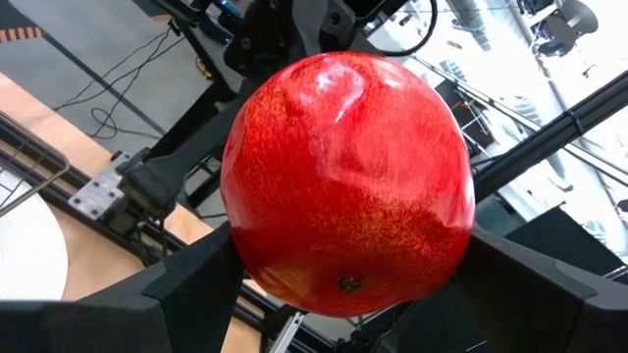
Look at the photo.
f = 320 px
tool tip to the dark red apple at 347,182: 41 mm
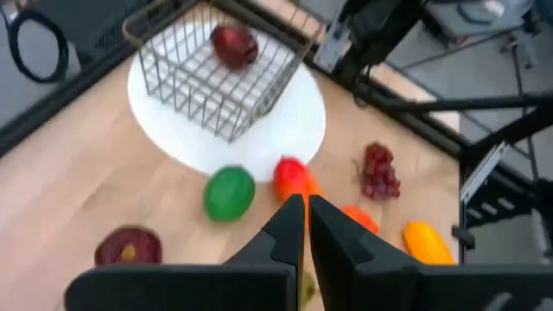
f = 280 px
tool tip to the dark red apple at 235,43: 443 mm
